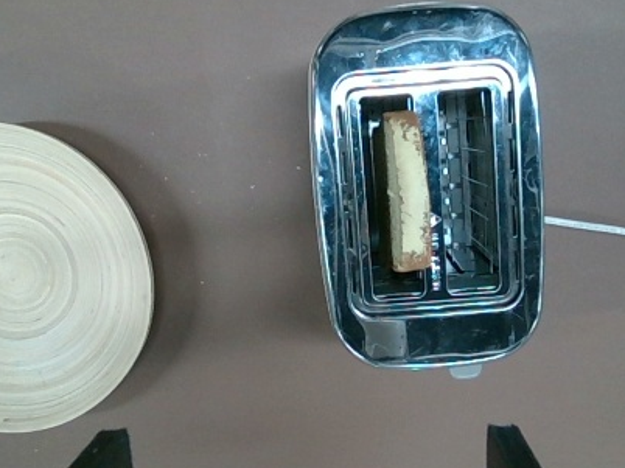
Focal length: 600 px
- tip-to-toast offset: right: 48mm, up: 51mm, forward: 216mm
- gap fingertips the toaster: 255mm
